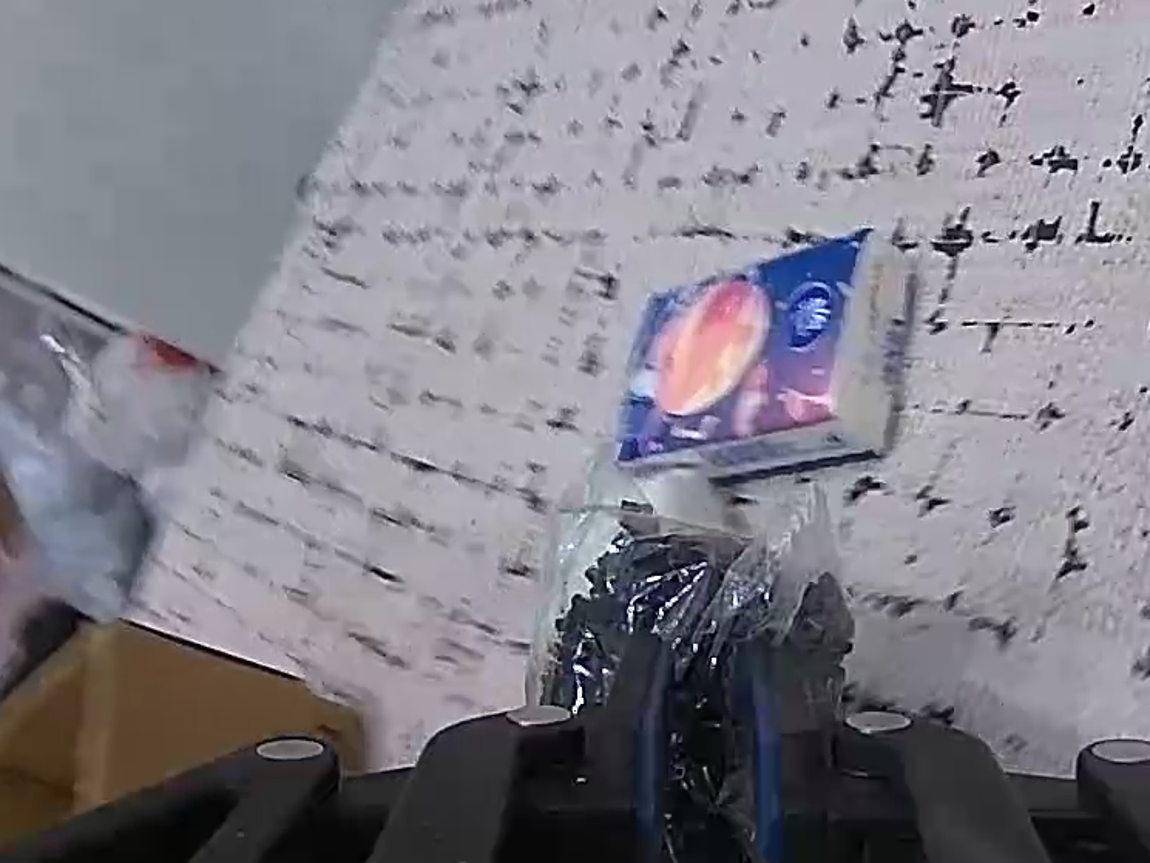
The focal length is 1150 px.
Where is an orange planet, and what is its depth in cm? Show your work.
Position in the image: (712, 343)
Opposite edges: (654, 400), (761, 293)
Size in the image = √((761 − 654)² + (400 − 293)²) = 151 px
Actual size ≈ 3.6 cm
Depth = focal length × actual size ÷ size in the image = 1150 × 3.6 ÷ 151 = 27.4 cm
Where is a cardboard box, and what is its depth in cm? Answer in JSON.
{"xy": [121, 712], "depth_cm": 27.9}
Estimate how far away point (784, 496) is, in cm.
26.1
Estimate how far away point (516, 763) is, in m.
0.092
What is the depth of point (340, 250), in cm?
47.7
